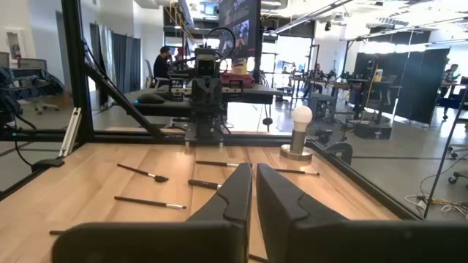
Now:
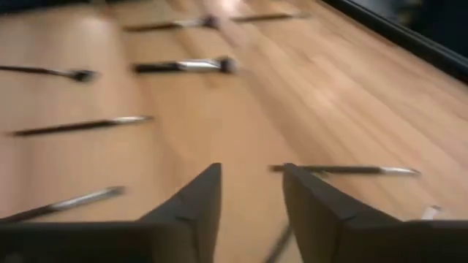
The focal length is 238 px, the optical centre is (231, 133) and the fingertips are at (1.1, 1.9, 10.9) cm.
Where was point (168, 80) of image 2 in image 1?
[206, 192]
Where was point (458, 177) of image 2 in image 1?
out of view
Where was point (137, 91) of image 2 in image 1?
[186, 194]
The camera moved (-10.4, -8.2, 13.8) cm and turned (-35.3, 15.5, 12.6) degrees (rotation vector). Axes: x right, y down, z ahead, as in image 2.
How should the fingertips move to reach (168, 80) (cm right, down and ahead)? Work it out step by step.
In image 1: (206, 192)
Lens distortion: small
With the camera's turn undone = (206, 192) rotated by (35.3, -15.5, -12.6) degrees = (131, 52)
Shift in x = 131 - 168 = -37 px
Pixels from centre = 131 - 231 = -100 px
Depth = (focal length * move right - pixels from centre * move ahead) / shift = (238 * (-10.4) - (-100) * 13.8) / (-37) = (-2475.2 - (-1380)) / (-37) = -1095.2 / (-37) = 29.6 cm
Right of the camera = (x - centre x) * depth / focal length = (168 - 231) * 29.6 / 238 = -7.8 cm
Down from the camera = (y - centre y) * depth / focal length = (80 - 133) * 29.6 / 238 = -6.6 cm
Offset = (right, down, depth) - fingertips = (-7.8, -6.6, 29.6) - (1.1, 1.9, 10.9) = (-8.9, -8.5, 18.7) cm
Would the fingertips close on that exact spot? no
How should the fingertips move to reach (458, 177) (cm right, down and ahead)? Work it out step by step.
In image 1: out of view, so can't triangulate
Estimated depth ≈ 22.4 cm
Right of the camera ≈ 21.6 cm
Down from the camera ≈ 4.2 cm
Offset = (right, down, depth) - fingertips = (21.6, 4.2, 22.4) - (1.1, 1.9, 10.9) = (20.5, 2.3, 11.5) cm
Would the fingertips close on that exact spot? no
